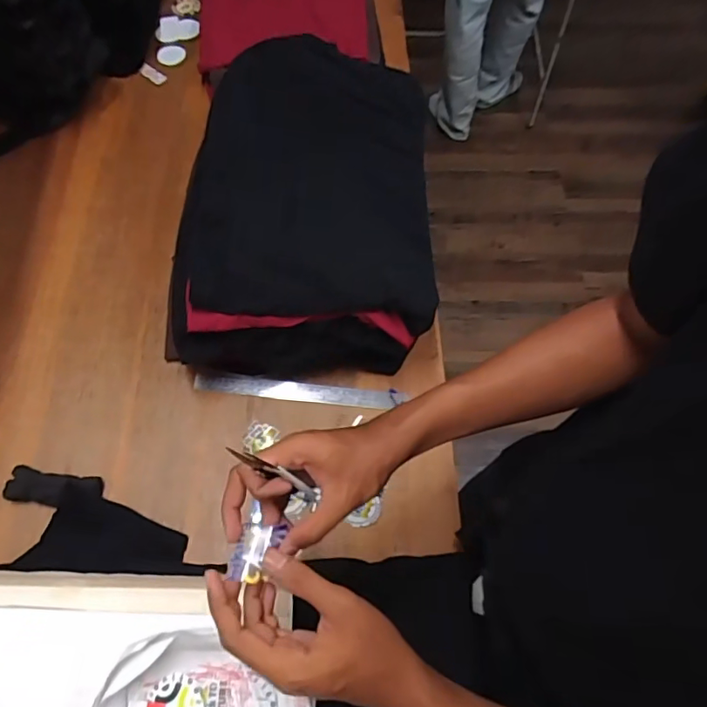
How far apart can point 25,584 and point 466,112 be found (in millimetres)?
2029

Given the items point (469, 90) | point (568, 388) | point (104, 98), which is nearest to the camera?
point (568, 388)

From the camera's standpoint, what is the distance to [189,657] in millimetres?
469

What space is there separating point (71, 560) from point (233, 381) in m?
0.329

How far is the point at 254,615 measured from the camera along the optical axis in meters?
0.388

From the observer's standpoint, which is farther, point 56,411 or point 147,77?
point 147,77

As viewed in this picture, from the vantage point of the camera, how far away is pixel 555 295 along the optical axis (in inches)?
73.68

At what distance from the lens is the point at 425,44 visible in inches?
87.60

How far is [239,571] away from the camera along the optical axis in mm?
383

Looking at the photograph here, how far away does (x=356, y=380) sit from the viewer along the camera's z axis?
80.8cm

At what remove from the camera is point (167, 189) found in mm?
919

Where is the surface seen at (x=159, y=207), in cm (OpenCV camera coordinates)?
(-34.1, -25.1, 90.0)

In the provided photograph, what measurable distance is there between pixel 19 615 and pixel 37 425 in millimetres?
333

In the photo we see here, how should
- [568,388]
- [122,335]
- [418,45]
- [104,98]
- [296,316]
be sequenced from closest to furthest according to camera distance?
[568,388]
[296,316]
[122,335]
[104,98]
[418,45]

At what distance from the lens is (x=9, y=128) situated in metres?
0.971

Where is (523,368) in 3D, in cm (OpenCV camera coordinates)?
(13.9, 1.4, 45.0)

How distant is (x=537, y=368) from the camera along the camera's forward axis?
0.451 meters

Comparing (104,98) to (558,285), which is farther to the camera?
(558,285)

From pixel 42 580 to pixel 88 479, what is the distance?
0.200m

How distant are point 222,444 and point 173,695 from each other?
35.2cm

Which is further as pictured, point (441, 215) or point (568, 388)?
point (441, 215)

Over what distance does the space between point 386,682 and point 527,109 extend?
237.1cm

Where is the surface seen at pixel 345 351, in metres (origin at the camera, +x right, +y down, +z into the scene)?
(-0.014, 0.000, 0.737)
